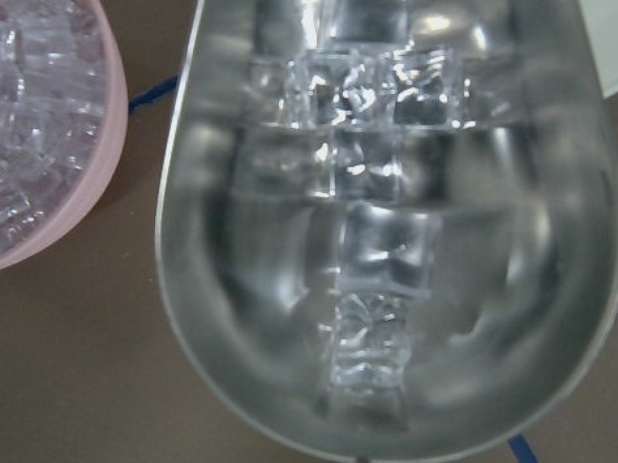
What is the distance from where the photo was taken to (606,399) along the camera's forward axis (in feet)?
1.170

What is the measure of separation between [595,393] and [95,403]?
30.7 cm

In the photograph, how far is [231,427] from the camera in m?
0.372

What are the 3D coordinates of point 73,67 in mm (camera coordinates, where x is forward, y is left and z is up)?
(328, 126, 88)

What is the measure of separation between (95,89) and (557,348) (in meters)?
0.272

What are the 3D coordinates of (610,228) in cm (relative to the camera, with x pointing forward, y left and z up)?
(15.0, -7.6, 0.1)

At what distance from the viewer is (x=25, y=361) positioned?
1.264 ft

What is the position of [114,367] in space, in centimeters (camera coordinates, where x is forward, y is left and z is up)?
(38.1, 12.2, -8.5)

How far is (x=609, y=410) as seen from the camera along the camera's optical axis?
0.356 metres

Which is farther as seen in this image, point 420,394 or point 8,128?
point 8,128

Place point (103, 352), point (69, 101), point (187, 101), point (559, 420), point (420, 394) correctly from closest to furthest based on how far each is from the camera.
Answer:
point (420, 394)
point (187, 101)
point (69, 101)
point (559, 420)
point (103, 352)

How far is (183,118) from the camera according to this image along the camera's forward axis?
15.7 cm

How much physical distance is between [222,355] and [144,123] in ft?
0.963

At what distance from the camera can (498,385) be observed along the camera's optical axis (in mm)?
125

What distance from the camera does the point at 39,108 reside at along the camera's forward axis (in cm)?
32.6

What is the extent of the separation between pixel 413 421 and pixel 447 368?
1.4 centimetres

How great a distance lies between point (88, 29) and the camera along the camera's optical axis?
0.317 metres

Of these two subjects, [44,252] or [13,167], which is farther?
[44,252]

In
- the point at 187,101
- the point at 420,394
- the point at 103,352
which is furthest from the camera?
the point at 103,352

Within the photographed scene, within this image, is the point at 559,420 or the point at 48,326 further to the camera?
the point at 48,326

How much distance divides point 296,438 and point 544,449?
0.943 feet

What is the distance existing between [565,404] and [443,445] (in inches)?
10.90

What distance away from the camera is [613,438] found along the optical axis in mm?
354
